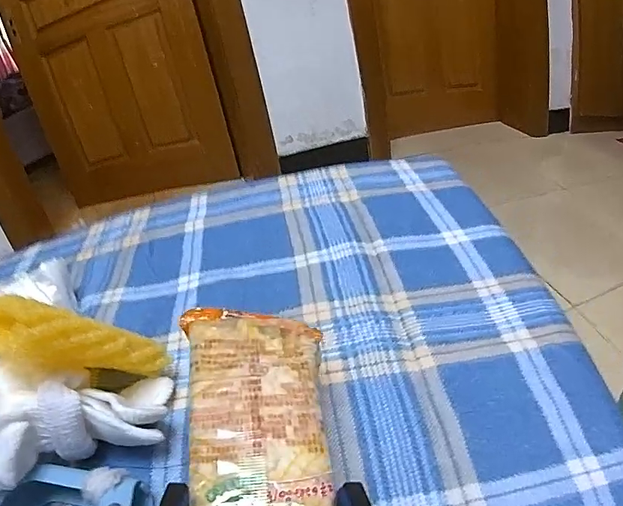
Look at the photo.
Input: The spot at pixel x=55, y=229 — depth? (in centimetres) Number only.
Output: 174.7
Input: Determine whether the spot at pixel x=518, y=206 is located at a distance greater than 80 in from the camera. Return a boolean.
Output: false
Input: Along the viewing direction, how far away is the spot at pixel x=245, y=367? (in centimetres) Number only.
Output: 13.3
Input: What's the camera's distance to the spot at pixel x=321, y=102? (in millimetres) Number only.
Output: 1584
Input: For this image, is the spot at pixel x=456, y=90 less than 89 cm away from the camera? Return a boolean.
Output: false
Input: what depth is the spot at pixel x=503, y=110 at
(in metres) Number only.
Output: 2.099
